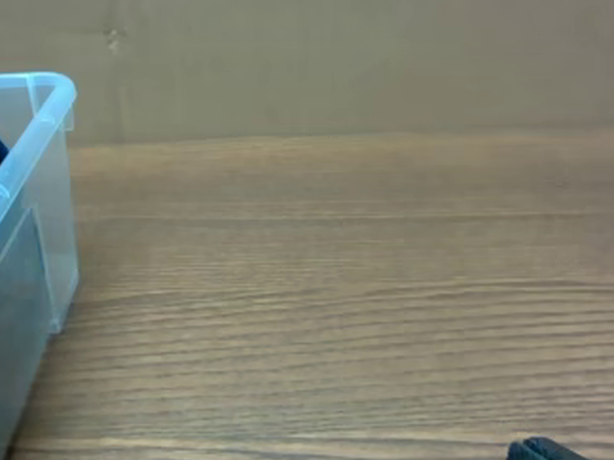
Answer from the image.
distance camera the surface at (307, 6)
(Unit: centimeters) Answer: 57.5 centimeters
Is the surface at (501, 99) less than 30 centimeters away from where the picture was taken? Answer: nope
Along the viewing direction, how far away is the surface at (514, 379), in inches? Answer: 13.7 inches
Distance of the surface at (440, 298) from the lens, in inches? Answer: 16.1 inches
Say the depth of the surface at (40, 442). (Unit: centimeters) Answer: 29.4 centimeters
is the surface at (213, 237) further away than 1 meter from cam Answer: nope
